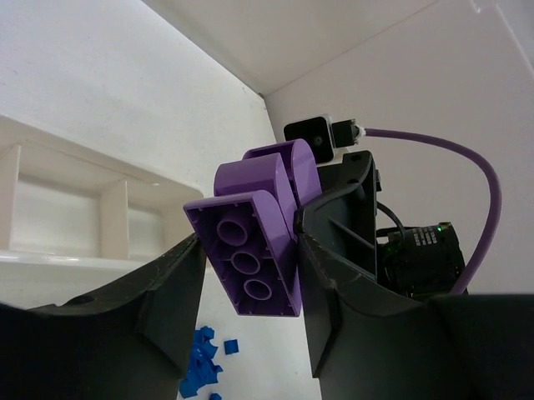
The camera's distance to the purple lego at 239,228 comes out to 14cm.
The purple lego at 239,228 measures 4cm across.
